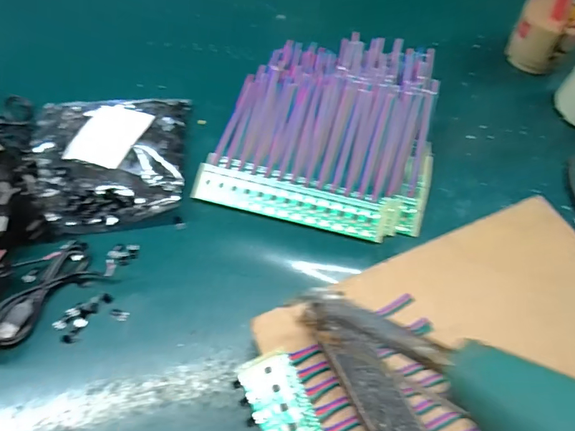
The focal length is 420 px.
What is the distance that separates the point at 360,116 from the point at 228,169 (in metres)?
0.126

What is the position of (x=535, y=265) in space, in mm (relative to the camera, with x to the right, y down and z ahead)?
(182, 37, 308)

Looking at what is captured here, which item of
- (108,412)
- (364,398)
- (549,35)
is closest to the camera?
(364,398)

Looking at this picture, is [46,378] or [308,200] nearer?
[46,378]

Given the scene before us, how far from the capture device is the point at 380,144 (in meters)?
0.365

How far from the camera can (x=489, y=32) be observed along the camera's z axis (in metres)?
0.493

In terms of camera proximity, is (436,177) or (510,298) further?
(436,177)

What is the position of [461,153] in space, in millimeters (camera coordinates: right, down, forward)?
(169, -60, 408)

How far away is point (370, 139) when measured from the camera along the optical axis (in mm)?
366

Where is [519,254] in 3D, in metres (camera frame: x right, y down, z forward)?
(0.173, 0.029, 0.313)

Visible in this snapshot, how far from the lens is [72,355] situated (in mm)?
304

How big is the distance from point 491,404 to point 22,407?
29.6 centimetres

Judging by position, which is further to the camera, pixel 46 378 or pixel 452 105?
pixel 452 105

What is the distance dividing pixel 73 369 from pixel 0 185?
143 mm

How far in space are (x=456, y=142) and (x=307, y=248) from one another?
0.192 metres

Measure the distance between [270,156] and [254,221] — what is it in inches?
2.37

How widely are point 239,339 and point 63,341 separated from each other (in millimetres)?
128

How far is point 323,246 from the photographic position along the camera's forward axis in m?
0.352

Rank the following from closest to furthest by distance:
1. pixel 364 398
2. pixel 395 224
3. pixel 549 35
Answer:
pixel 364 398
pixel 395 224
pixel 549 35

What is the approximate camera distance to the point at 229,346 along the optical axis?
31.1 cm

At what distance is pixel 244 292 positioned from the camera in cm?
33.5

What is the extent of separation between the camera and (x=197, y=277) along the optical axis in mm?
341

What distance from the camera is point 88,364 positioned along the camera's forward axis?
0.991ft
